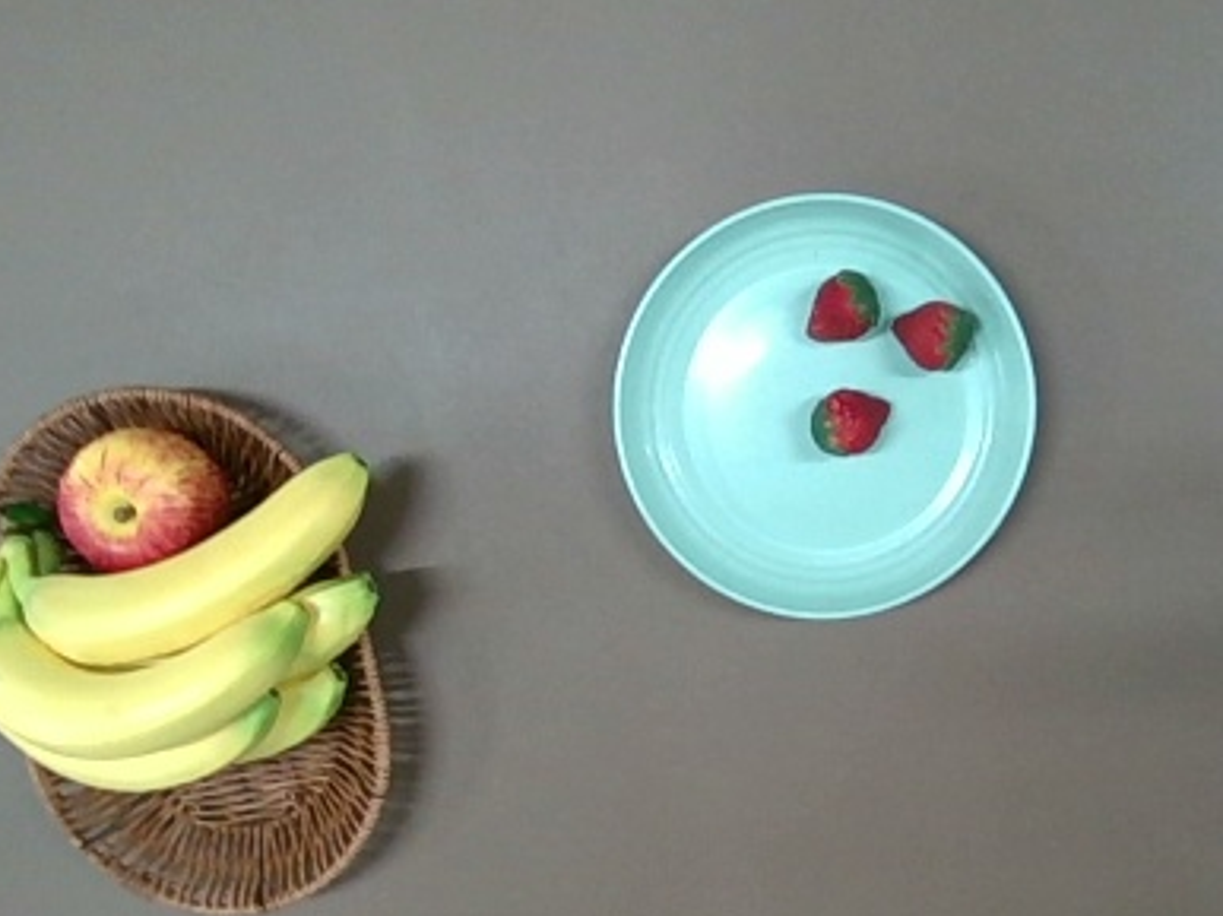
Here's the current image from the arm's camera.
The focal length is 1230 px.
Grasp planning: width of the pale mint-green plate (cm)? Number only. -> 20.1
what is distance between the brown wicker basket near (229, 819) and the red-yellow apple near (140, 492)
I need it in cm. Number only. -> 19.5
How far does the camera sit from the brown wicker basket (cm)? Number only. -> 67.0
